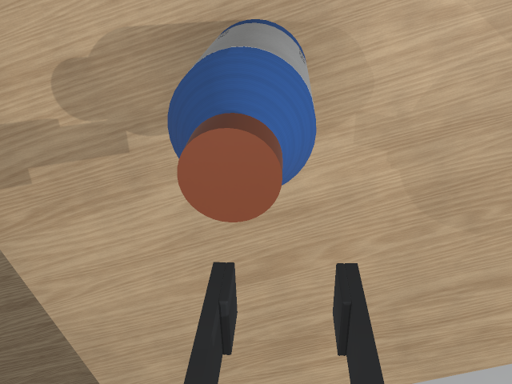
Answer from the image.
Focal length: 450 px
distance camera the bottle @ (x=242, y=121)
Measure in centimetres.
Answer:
The bottle @ (x=242, y=121) sits about 12.8 cm away.
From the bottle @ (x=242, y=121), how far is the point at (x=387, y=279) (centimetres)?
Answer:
Roughly 21.5 cm in a straight line.
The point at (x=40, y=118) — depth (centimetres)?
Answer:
About 26.3 cm.
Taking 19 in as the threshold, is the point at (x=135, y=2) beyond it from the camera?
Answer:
nope
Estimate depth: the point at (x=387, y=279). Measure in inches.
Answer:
Somewhere near 11.9 in.
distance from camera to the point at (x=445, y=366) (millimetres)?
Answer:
The depth is 339 mm.
